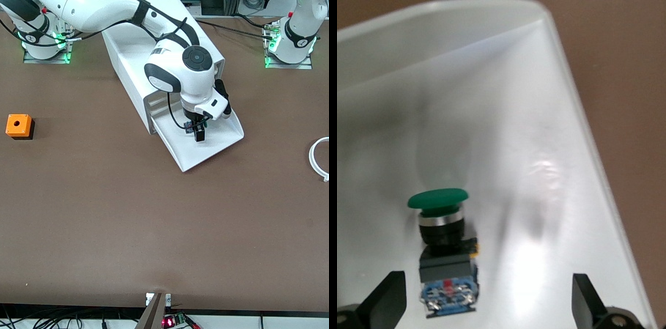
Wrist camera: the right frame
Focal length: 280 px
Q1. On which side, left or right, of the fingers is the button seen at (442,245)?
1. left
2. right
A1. 1

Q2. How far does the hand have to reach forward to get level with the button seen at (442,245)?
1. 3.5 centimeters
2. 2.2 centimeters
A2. 2

